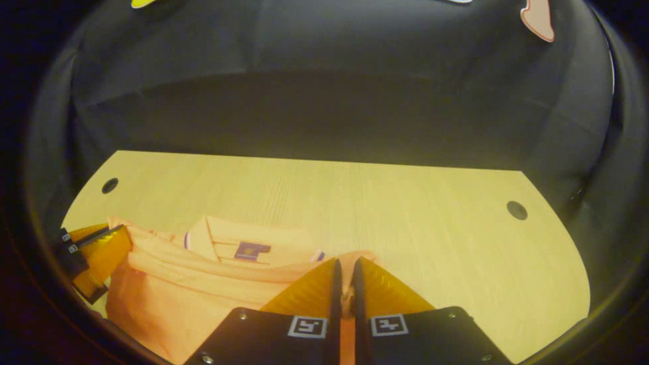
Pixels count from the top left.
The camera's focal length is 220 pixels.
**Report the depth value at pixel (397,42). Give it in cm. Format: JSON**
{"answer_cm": 23.4}

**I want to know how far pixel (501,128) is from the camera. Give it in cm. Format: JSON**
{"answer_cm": 30.7}

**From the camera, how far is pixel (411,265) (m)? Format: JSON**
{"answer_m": 0.218}

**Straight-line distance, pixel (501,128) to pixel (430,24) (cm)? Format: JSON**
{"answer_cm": 27.5}

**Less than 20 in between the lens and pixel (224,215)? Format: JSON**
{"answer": true}

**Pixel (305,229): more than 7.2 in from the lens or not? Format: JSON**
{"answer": true}

